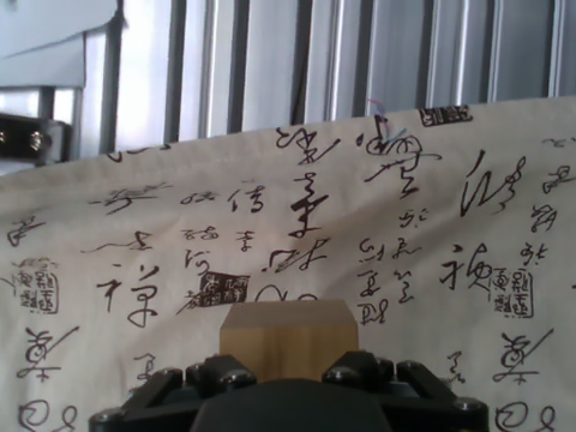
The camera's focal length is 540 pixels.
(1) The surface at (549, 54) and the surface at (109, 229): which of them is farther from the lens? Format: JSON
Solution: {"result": "surface at (549, 54)"}
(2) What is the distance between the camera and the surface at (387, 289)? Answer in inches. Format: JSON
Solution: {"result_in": 13.5}
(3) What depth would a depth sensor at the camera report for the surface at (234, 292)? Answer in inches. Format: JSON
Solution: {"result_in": 13.3}
